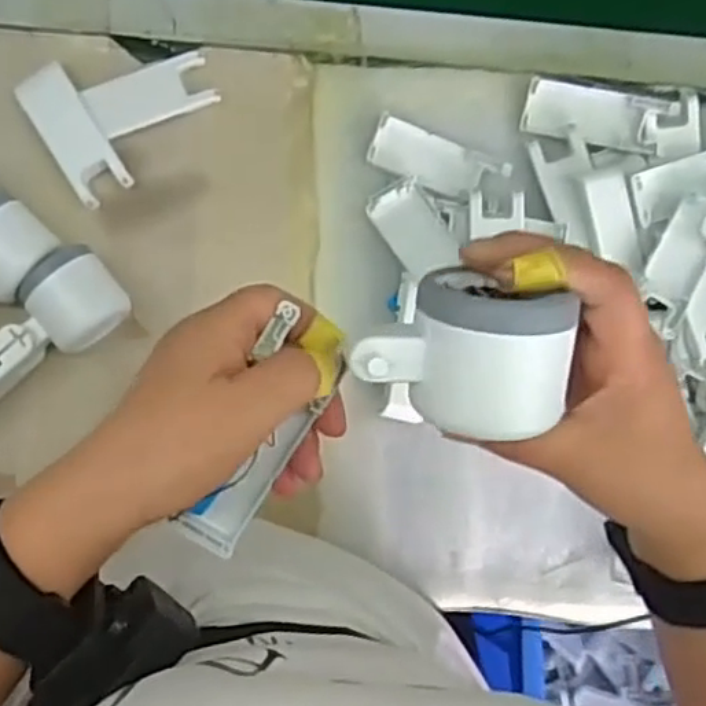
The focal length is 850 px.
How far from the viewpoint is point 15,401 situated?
57.0 centimetres

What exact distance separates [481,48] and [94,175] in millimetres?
309

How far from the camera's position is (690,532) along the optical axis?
358 millimetres

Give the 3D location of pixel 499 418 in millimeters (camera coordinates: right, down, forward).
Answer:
(54, 25, 329)

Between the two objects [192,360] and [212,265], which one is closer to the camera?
[192,360]

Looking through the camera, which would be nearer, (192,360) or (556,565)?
(192,360)

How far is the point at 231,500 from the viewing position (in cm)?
35.9

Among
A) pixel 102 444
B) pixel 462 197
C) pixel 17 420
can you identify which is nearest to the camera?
pixel 102 444

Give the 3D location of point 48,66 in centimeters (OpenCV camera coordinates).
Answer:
(-21.4, -20.1, 57.4)

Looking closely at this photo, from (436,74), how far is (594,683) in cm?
57.9

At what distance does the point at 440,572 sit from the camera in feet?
2.045

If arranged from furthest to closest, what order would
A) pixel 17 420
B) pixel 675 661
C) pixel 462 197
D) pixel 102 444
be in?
pixel 462 197 > pixel 17 420 > pixel 675 661 > pixel 102 444

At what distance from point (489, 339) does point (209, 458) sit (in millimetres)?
112

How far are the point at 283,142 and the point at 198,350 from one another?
34.1 centimetres

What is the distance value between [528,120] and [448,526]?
0.305 meters

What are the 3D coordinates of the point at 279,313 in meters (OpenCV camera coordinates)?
(-0.031, -0.016, 0.342)

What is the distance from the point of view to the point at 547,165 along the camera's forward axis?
0.639 metres

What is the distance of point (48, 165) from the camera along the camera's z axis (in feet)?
1.914

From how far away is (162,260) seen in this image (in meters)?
0.602

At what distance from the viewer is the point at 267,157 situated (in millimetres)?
615

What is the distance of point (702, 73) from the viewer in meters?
0.672

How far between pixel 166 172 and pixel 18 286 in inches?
5.43

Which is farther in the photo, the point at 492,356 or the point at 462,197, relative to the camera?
the point at 462,197
